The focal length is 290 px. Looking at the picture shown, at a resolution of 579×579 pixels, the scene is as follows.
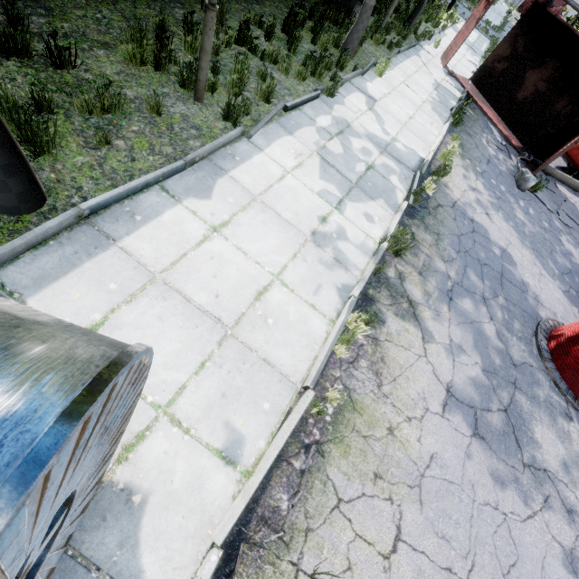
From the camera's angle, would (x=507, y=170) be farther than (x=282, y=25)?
Yes

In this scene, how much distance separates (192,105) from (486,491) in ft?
23.0

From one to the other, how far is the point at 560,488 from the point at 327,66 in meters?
9.88

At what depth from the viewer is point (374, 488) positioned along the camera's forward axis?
3029 millimetres

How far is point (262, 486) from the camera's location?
2645 millimetres

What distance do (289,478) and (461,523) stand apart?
213 cm

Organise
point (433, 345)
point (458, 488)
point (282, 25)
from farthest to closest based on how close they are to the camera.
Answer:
1. point (282, 25)
2. point (433, 345)
3. point (458, 488)

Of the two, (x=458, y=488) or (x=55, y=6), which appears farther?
(x=55, y=6)

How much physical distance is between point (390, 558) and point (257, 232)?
390 centimetres

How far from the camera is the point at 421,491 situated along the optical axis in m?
3.21

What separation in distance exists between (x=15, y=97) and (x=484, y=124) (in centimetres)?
1428

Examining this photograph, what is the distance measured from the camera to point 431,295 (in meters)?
4.95

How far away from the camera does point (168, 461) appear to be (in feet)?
8.07

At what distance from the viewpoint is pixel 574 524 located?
3.83 metres

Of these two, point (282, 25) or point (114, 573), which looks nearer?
point (114, 573)

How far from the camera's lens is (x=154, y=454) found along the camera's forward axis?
96.3 inches

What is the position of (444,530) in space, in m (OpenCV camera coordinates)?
(1.67, 2.59, 3.11)

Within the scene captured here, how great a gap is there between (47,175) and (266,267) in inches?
105

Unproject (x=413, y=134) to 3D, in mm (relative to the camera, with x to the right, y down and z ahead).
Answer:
(3481, -4342, 8102)

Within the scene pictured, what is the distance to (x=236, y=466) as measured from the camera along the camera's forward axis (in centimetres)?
264

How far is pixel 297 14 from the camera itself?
775cm

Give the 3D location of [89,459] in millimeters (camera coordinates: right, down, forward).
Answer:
(-961, 813, 1388)

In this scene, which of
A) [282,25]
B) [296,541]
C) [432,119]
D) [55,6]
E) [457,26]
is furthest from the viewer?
[457,26]
